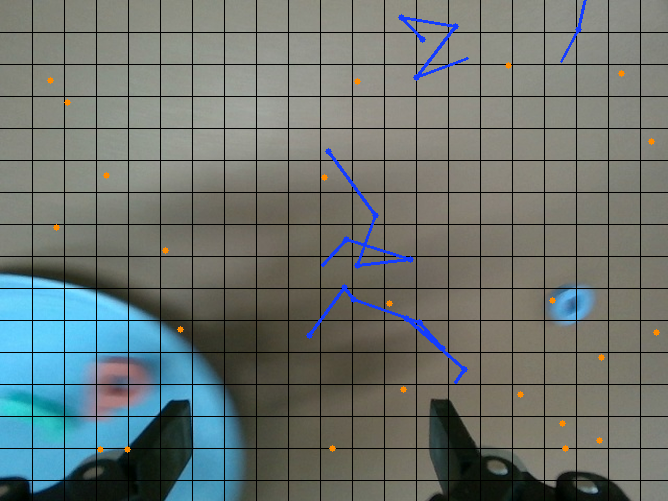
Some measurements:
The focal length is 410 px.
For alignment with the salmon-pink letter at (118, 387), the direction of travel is left.
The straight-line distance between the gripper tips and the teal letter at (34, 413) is 145 mm.
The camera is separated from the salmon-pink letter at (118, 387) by 204 mm.
